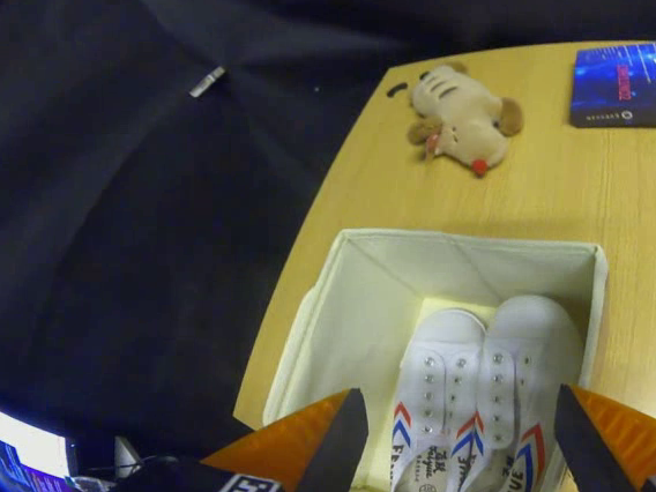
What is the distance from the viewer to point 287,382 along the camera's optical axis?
282 mm

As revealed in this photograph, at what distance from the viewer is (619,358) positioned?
25.2 centimetres

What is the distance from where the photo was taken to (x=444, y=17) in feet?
2.05

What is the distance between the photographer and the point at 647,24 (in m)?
0.38

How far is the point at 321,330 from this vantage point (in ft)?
0.98

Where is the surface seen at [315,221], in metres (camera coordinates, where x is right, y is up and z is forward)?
(-0.021, 0.046, 0.627)

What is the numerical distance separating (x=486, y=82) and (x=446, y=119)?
19.2 centimetres

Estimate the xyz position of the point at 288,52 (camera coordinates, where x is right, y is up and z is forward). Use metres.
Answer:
(-0.151, 0.573, 0.890)

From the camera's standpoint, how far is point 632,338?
251 millimetres

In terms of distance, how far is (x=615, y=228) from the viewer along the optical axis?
310mm

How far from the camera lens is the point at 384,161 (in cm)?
60.5

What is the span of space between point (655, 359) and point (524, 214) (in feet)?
0.78

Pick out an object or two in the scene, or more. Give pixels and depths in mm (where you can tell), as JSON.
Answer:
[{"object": "tan plush toy", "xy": [462, 119], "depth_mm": 452}, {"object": "lit screen", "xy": [16, 455]}, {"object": "cream fabric storage box", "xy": [360, 282], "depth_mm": 326}]

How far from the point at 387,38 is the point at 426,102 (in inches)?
14.43

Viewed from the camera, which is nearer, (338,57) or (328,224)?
(328,224)

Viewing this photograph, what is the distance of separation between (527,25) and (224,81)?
0.77 meters

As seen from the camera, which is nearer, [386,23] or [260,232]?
[386,23]

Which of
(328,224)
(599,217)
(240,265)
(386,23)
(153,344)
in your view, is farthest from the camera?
(240,265)
